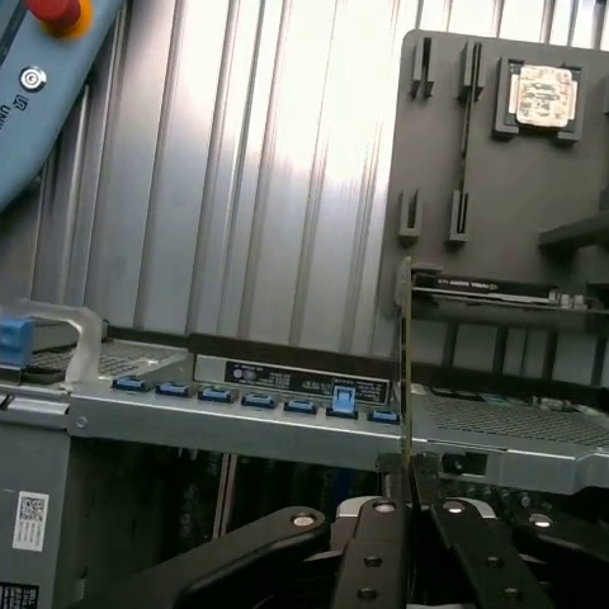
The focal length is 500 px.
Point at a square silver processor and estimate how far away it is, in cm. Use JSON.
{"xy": [543, 95], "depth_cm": 36.4}
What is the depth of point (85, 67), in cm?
33.7
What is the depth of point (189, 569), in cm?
8.2
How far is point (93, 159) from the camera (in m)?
0.37
